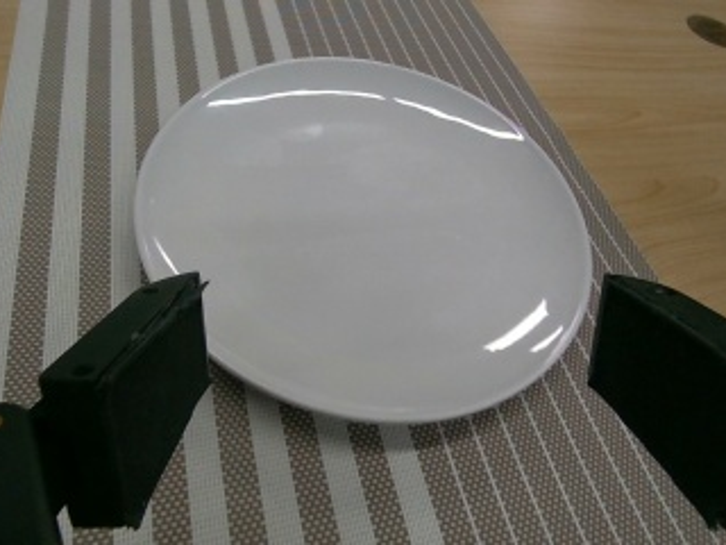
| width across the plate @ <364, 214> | 19cm |
